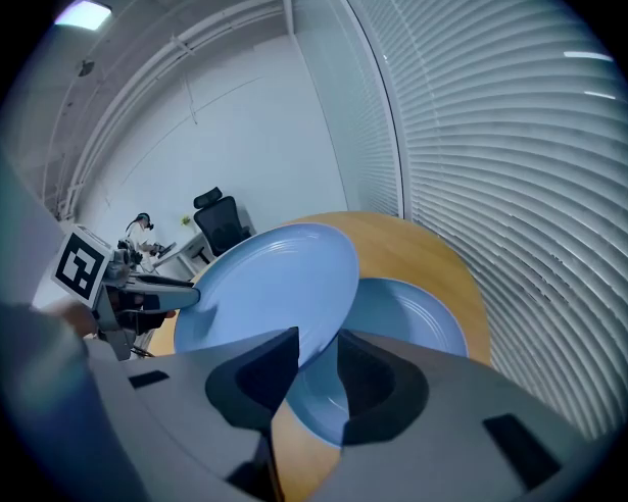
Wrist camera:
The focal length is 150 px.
<question>Determine whether the large plate seen at (275, 281) is located at a distance greater than 0.3 m from the camera.</question>
<answer>no</answer>
<question>What's the straight distance from pixel (314, 218) over to the small plate seen at (417, 311) (meters)? Round it. Leave out the unit.</question>
<answer>0.68</answer>
<question>Guess how far the small plate seen at (417, 311) is from the lens. In meters, please. Round it. Leave out the unit.</question>
<answer>0.22</answer>
<question>How far would I have to move to get from the large plate seen at (275, 281) to pixel (423, 164) in a straight line (meters)? Round it. Leave out the unit.</question>
<answer>0.56</answer>
<question>For this image, determine the depth of pixel (314, 218). In meters, please. Round it. Leave out the unit.</question>
<answer>0.82</answer>
<question>Is the camera closer to pixel (336, 250) than to pixel (333, 129)?</question>
<answer>yes</answer>
